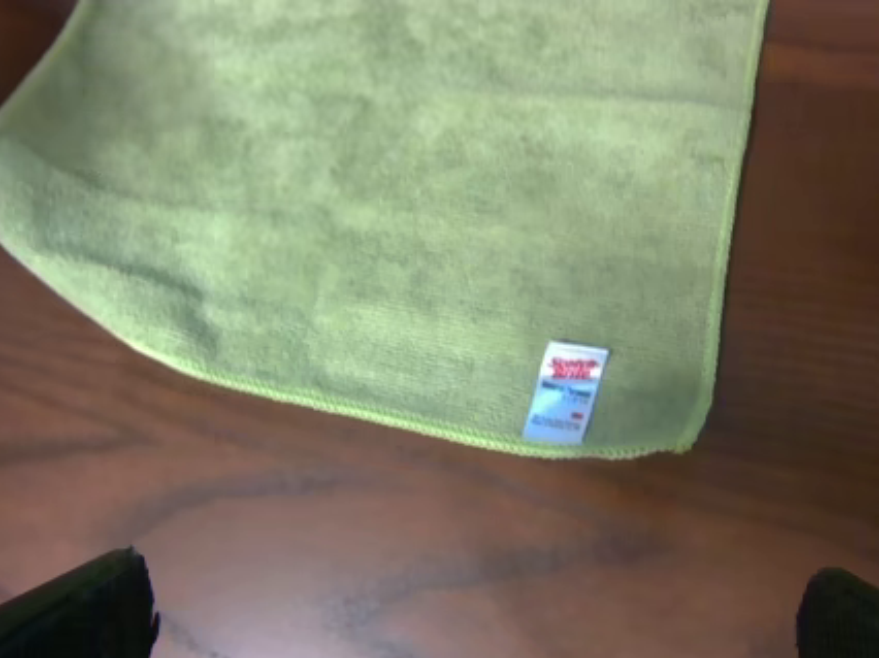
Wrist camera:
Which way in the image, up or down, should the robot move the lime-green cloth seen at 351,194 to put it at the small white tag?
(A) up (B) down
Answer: B
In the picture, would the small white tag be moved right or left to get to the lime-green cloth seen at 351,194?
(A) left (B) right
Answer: A
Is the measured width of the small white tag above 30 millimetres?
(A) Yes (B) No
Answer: B
